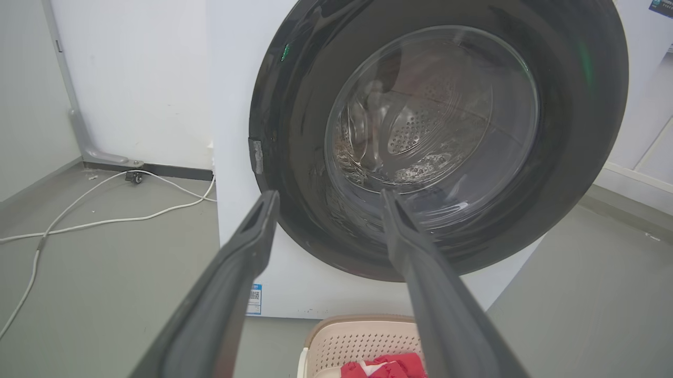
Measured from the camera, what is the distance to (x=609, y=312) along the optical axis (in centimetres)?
75.0

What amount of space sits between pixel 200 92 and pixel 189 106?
0.07 meters

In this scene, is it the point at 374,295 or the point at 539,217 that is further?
the point at 374,295

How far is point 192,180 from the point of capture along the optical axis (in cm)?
109.5

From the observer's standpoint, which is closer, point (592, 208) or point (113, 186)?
point (113, 186)

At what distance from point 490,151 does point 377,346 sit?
449mm

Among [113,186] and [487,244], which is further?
[113,186]

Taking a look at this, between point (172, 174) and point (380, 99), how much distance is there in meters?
1.03

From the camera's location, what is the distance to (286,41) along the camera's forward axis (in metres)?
0.29

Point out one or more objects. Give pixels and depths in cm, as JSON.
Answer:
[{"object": "basket", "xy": [363, 341], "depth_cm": 53.0}]

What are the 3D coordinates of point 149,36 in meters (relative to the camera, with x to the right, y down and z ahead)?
(-0.603, -0.473, 0.808)

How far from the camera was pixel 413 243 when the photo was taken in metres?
0.08

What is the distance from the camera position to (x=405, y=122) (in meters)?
0.42

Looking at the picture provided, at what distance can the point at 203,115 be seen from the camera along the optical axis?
95.2 centimetres

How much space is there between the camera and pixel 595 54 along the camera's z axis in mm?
292

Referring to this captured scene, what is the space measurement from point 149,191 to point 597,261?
178.0 cm

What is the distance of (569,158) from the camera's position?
0.36m

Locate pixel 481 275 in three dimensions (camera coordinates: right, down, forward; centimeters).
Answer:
(31.7, 20.4, 55.4)
